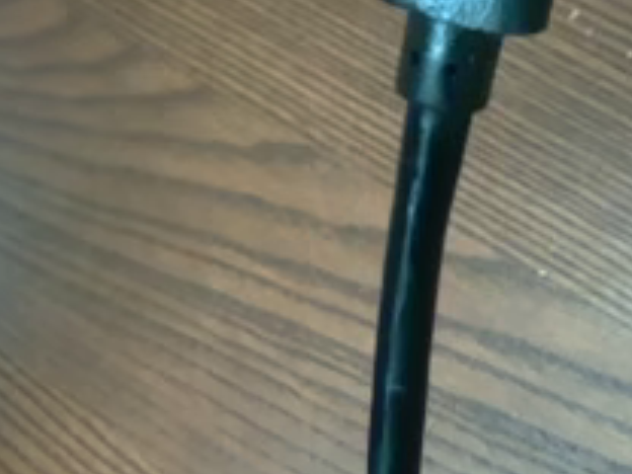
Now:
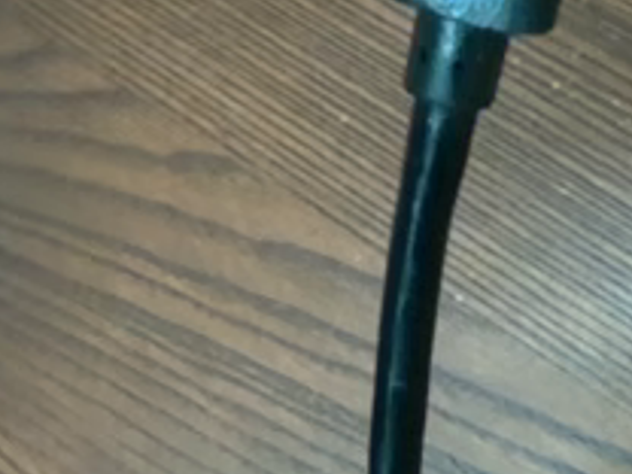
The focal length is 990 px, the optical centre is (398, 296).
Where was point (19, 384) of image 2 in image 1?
[121, 376]
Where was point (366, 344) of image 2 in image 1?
[450, 323]
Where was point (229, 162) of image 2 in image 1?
[310, 151]
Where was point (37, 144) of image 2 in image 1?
[127, 144]
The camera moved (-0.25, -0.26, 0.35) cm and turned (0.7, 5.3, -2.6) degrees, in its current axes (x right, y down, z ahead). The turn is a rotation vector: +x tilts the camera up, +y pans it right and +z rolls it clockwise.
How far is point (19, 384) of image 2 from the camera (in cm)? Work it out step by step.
Same point in image 1: (121, 376)
Lens distortion: small
Without the rotation = (121, 376) rotated by (-0.7, -5.3, 2.6) degrees = (15, 376)
Shift in y = 376 - 384 = -8 px, too small to triangulate
Estimated depth ≈ 32.3 cm
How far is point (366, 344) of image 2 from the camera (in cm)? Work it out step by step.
Same point in image 1: (450, 323)
Lens distortion: small
Without the rotation = (450, 323) rotated by (-0.7, -5.3, 2.6) degrees = (357, 335)
Shift in x = 357 - 366 = -9 px, too small to triangulate
Estimated depth ≈ 28.6 cm
